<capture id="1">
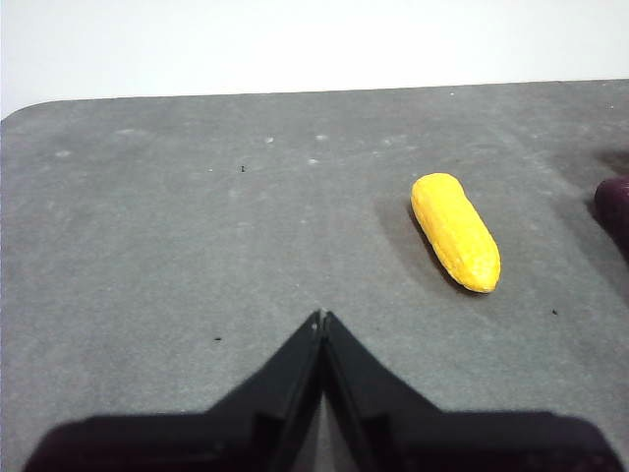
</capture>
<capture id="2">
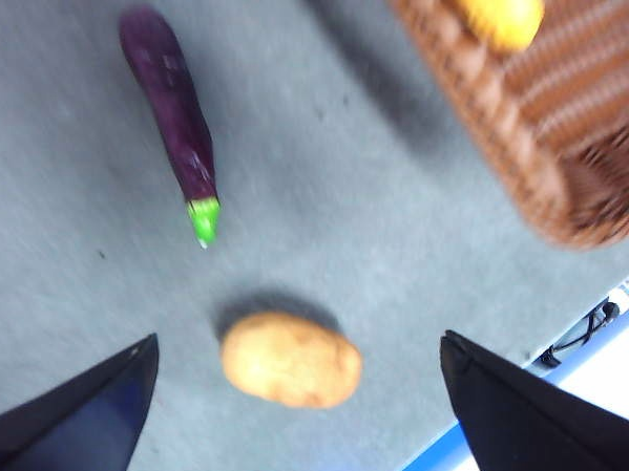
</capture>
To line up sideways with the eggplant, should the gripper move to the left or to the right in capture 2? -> left
